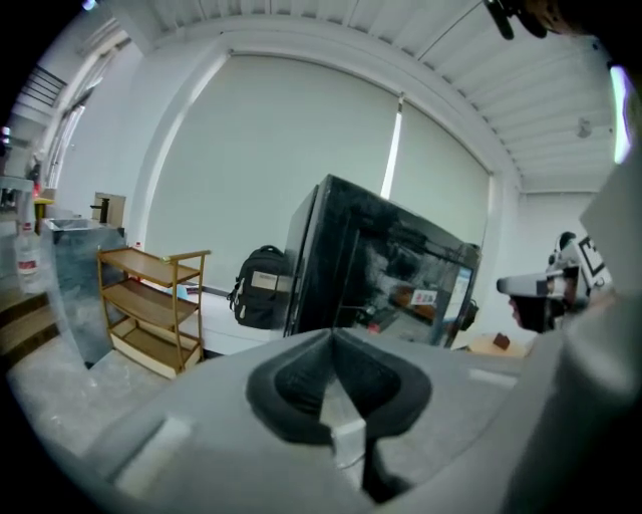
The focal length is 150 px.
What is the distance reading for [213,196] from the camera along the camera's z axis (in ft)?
2.956

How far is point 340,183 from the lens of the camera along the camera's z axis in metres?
0.139

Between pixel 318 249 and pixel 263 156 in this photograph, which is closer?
pixel 318 249

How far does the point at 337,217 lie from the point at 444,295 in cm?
23.9

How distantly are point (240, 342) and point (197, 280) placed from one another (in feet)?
1.998

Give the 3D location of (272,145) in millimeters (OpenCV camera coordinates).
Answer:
(-402, -827, 944)

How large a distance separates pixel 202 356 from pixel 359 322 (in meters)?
1.368

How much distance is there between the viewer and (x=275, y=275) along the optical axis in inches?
34.45

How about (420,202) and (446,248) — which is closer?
(446,248)

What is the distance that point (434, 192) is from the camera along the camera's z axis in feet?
4.211

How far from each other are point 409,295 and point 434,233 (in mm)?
94

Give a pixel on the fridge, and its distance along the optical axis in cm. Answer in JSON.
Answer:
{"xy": [392, 270], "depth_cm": 17.0}

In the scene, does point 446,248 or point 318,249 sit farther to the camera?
point 446,248

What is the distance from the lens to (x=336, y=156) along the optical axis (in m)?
1.056

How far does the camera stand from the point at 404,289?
18.2 centimetres

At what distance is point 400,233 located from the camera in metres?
0.164

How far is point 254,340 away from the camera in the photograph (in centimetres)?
91.5

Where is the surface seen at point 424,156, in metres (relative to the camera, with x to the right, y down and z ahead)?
(0.997, -1.016, 1.212)
